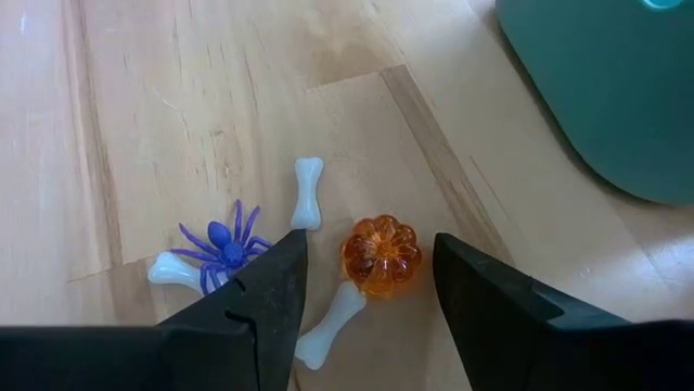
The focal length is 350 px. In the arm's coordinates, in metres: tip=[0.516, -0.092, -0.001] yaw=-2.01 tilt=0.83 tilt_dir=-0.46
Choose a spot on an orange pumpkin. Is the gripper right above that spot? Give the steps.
Orange pumpkin: pixel (382, 253)
Where the gripper would land: (377, 253)
Gap right in the image ≈ 0.000 m
Gap up in the image ≈ -0.001 m
Image right, in the arm's axes = (cos(yaw), sin(yaw)) = (cos(-2.01), sin(-2.01)) = (-0.425, -0.905)
Image up, in the arm's axes = (-sin(yaw), cos(yaw)) = (0.905, -0.425)
Move = gap right · image right + gap up · image up = 0.000 · (-0.425, -0.905) + (-0.001) · (0.905, -0.425) = (-0.001, 0.000) m
Target = tip + move = (0.516, -0.092) + (-0.001, 0.000) = (0.515, -0.092) m
Distance to move = √((-0.001)² + 0.000²) = 0.001 m
Lined up (within 0.02 m)? 0.001 < 0.02, so yes
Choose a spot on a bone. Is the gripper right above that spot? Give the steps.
Bone: pixel (315, 343)
Where the gripper would land: (377, 253)
Gap right in the image ≈ -0.019 m
Gap up in the image ≈ -0.025 m
Image right, in the arm's axes = (cos(yaw), sin(yaw)) = (cos(-2.01), sin(-2.01)) = (-0.425, -0.905)
Image up, in the arm's axes = (-sin(yaw), cos(yaw)) = (0.905, -0.425)
Move = gap right · image right + gap up · image up = -0.019 · (-0.425, -0.905) + (-0.025) · (0.905, -0.425) = (-0.015, 0.028) m
Target = tip + move = (0.516, -0.092) + (-0.015, 0.028) = (0.501, -0.064) m
Distance to move = √((-0.015)² + 0.028²) = 0.032 m
Lined up (within 0.02 m)? 0.032 ≥ 0.02, so no
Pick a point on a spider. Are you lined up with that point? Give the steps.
Spider: pixel (225, 259)
Where the gripper would land: (377, 253)
Gap right in the image ≈ -0.046 m
Gap up in the image ≈ -0.003 m
Image right, in the arm's axes = (cos(yaw), sin(yaw)) = (cos(-2.01), sin(-2.01)) = (-0.425, -0.905)
Image up, in the arm's axes = (-sin(yaw), cos(yaw)) = (0.905, -0.425)
Move = gap right · image right + gap up · image up = -0.046 · (-0.425, -0.905) + (-0.003) · (0.905, -0.425) = (0.017, 0.043) m
Target = tip + move = (0.516, -0.092) + (0.017, 0.043) = (0.533, -0.049) m
Distance to move = √(0.017² + 0.043²) = 0.046 m
Lined up (within 0.02 m)? 0.046 ≥ 0.02, so no
